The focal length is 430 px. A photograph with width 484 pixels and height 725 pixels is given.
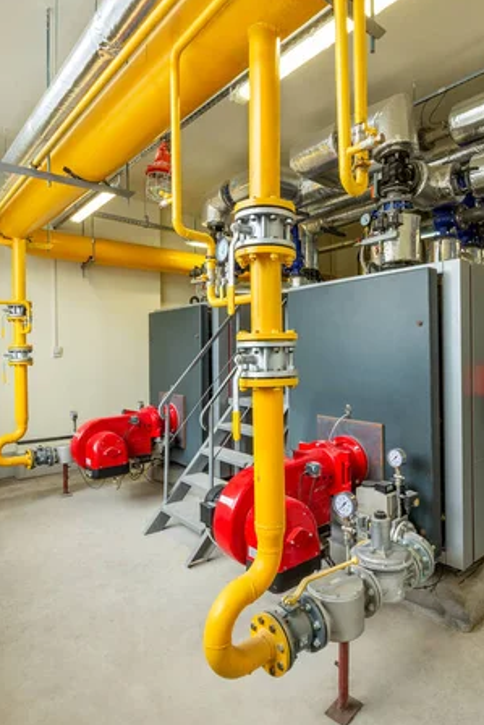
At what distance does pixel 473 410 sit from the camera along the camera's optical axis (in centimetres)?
201

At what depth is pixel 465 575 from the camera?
2.13m

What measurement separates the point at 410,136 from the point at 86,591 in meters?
3.22

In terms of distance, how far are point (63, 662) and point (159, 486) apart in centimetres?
240

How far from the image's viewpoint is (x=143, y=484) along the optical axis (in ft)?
14.5

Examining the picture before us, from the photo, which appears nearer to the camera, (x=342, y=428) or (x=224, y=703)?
(x=224, y=703)

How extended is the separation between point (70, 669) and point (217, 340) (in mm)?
2642

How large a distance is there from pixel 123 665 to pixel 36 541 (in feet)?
5.19

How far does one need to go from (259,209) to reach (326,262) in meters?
5.33

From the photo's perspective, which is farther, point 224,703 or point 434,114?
point 434,114

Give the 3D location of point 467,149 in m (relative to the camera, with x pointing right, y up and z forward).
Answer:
(1.57, 1.48, 2.85)

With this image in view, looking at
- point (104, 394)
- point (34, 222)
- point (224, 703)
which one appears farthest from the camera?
point (104, 394)

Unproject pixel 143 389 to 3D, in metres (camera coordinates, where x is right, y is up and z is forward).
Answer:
(-1.21, -0.32, 5.50)

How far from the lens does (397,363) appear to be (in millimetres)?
2070

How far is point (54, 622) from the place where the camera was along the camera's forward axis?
7.22ft

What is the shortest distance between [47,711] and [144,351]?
4113mm

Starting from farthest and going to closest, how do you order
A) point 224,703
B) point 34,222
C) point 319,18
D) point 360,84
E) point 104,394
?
1. point 104,394
2. point 34,222
3. point 319,18
4. point 224,703
5. point 360,84

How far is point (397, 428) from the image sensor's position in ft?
6.81

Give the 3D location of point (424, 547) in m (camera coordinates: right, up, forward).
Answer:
(0.72, -0.72, 1.67)

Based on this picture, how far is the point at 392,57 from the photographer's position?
2.67 metres

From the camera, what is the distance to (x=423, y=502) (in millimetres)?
1978

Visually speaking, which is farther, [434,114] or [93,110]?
[434,114]

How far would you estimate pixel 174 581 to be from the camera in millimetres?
2527
